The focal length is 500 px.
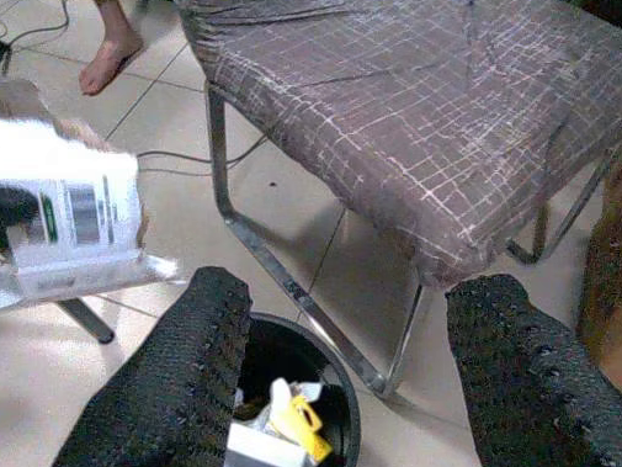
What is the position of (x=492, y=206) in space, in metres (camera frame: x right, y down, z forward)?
(0.158, -0.023, 0.437)

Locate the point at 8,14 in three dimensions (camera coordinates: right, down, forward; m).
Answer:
(-0.787, -0.569, 1.323)

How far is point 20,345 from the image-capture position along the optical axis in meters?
0.815

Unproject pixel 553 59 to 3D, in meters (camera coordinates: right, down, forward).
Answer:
(0.259, -0.185, 0.537)

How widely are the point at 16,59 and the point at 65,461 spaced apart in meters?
1.416

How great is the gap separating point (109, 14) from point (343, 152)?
0.880m

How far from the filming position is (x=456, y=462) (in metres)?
0.696

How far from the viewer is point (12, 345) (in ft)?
2.674

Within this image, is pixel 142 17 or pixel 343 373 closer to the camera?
pixel 343 373

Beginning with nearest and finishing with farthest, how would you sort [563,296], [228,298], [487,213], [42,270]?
[228,298] < [42,270] < [487,213] < [563,296]

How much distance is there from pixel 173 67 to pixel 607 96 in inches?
37.57

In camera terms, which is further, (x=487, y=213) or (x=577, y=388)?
(x=487, y=213)

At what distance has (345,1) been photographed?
0.621m

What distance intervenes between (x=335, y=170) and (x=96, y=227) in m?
0.285

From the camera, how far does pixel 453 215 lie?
42.7 cm

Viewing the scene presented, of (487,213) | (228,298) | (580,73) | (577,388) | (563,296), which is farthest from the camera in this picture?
(563,296)

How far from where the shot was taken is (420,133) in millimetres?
476

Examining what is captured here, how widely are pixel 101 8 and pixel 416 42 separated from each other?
0.820 m

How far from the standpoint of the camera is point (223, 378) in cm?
7.7

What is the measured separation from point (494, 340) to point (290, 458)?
0.497m

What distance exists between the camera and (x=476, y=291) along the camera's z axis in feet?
0.314

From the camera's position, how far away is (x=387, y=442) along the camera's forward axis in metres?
0.713

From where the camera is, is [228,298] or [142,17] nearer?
[228,298]
